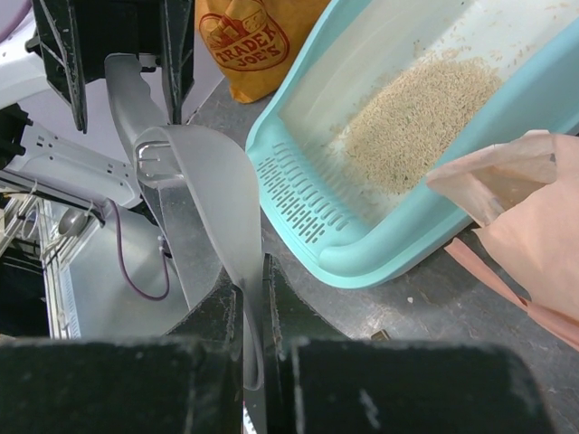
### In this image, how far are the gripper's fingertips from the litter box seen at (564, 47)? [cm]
33.2

